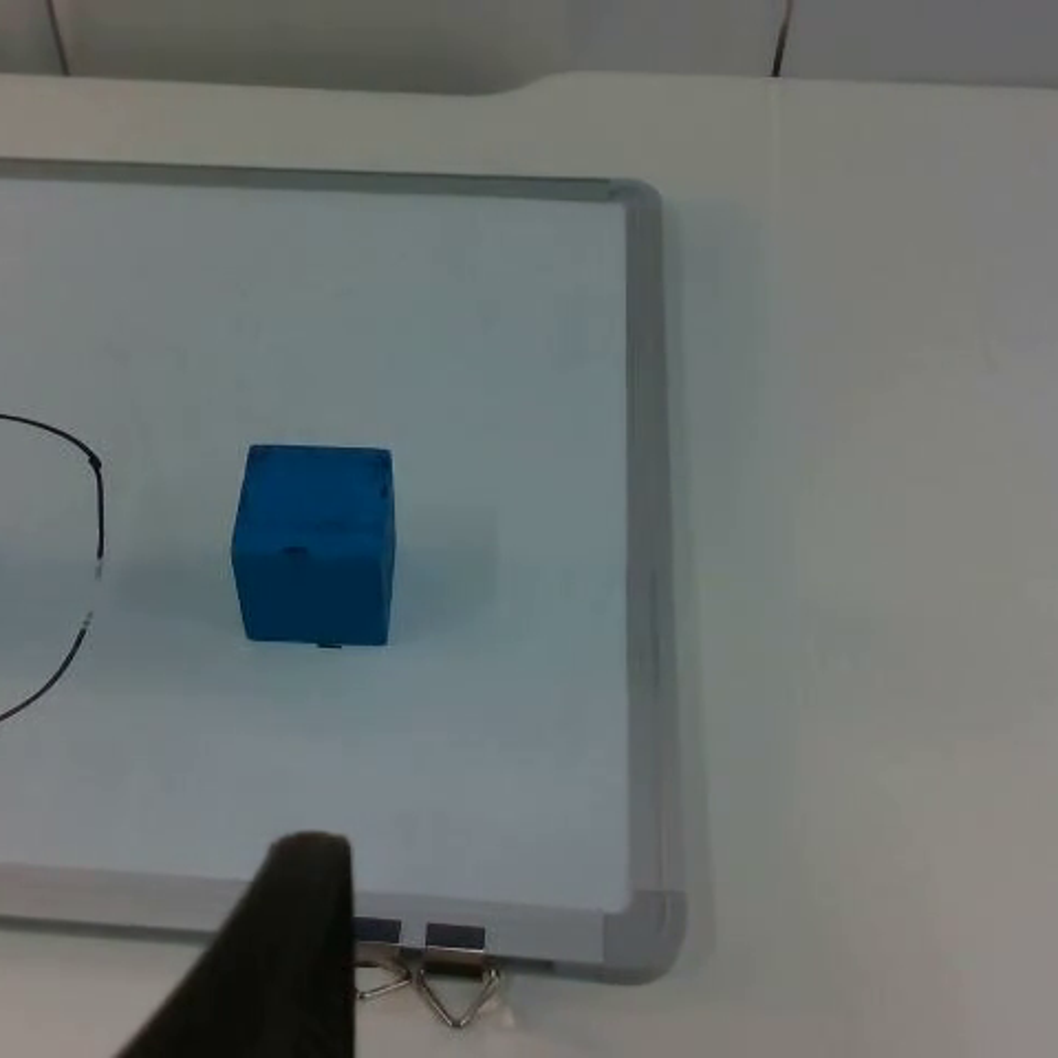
- the blue cube width: 2.1 inches.
